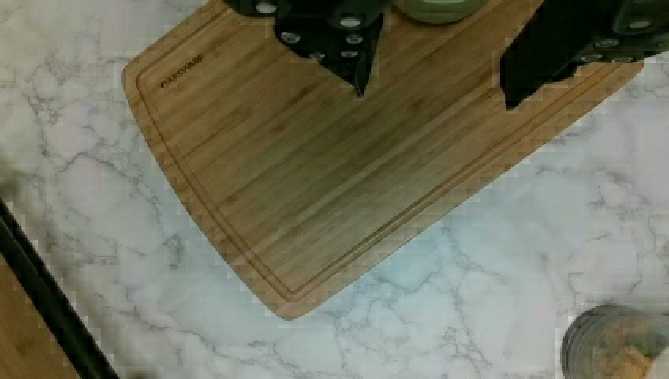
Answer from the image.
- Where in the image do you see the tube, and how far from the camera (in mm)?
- Not in view
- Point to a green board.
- No green board in view
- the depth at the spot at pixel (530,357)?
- Approx. 432 millimetres
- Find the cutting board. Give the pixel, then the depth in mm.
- (332,158), 448 millimetres
